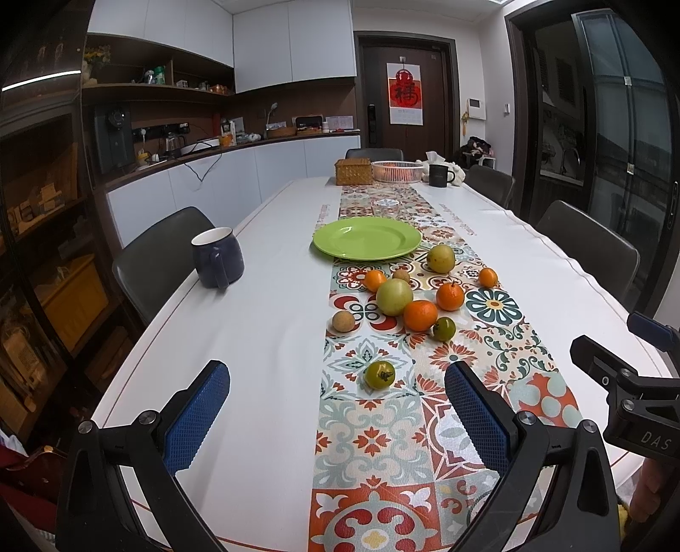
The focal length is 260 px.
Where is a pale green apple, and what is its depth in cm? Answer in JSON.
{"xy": [394, 297], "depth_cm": 31.8}
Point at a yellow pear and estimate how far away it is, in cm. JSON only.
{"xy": [441, 258], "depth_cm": 39.4}
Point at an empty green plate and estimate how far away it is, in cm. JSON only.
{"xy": [368, 238], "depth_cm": 54.7}
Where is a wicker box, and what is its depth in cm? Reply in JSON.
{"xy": [354, 171], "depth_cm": 102.3}
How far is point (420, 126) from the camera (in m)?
2.115
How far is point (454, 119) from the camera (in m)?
1.894
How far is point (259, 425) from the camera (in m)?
0.216
